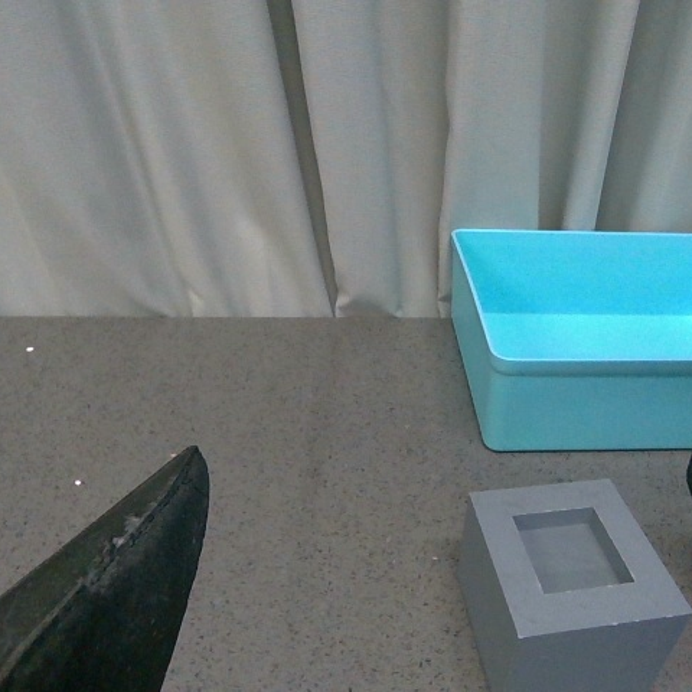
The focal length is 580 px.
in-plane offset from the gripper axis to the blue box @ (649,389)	191 mm to the right / 176 mm down
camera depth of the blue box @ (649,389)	439 mm
